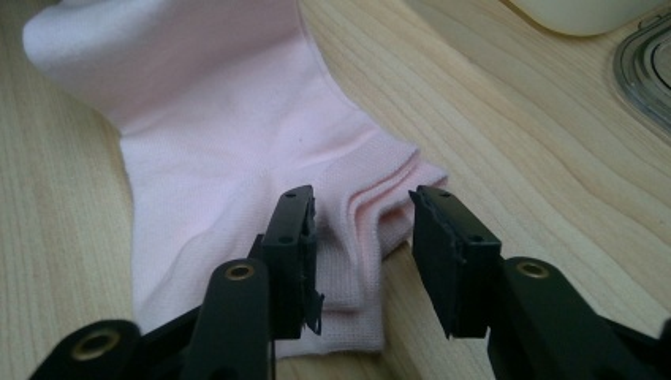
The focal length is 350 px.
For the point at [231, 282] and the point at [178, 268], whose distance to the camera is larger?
The point at [178, 268].
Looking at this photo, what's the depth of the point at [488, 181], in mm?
124 millimetres.
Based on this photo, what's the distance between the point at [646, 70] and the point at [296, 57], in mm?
144 millimetres.
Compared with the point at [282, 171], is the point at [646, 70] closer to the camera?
No.
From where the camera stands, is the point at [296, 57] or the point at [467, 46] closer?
The point at [296, 57].
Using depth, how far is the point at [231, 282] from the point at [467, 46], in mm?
147 millimetres.
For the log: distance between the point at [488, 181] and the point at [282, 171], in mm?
74 millimetres.
